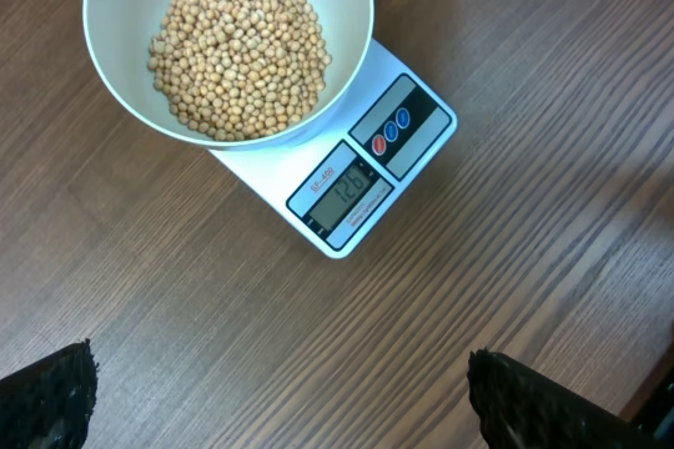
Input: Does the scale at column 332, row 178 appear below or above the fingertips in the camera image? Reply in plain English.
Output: In the camera image, the scale at column 332, row 178 is above the fingertips.
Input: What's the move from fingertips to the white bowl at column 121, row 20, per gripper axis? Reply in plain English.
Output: The fingertips will meet the white bowl after a gripper-frame move of 10.8 cm left, 7.7 cm up and 21.2 cm forward.
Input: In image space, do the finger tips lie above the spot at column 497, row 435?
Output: Yes.
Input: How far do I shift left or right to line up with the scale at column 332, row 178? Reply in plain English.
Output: Compared with the fingertips, the scale sits off to the side by 3.0 cm right.
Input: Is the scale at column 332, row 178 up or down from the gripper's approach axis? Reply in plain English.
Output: To aim directly at the scale at column 332, row 178, the end effector must shift, in its own frame, down.
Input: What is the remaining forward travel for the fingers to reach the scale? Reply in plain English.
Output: The approach-axis offset between the TCP and the scale is 21.9 cm.
